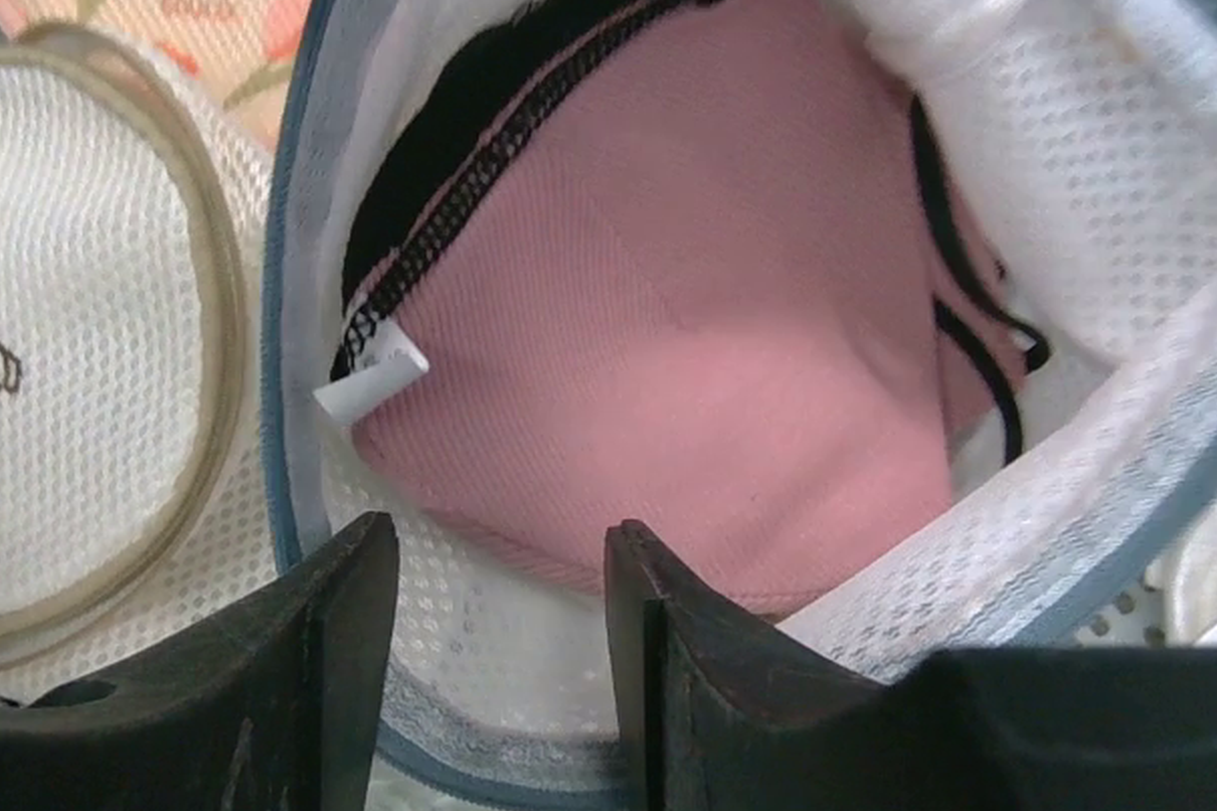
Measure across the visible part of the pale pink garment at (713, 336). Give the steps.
True size ≈ 12.3 cm
Edges: (470, 538), (912, 172)
Size in the image = sqrt((912 - 470)^2 + (538 - 172)^2) = 574 px
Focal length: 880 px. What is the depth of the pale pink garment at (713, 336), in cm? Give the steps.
Distance from the camera = focal length * true size / size in the image = 880 * 12.3 / 574 = 18.9 cm
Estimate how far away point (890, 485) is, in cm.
19.0
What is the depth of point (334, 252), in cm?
14.4
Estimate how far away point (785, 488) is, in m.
0.187
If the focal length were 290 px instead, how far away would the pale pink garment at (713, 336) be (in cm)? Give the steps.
Distance from the camera = focal length * true size / size in the image = 290 * 12.3 / 574 = 6.2 cm
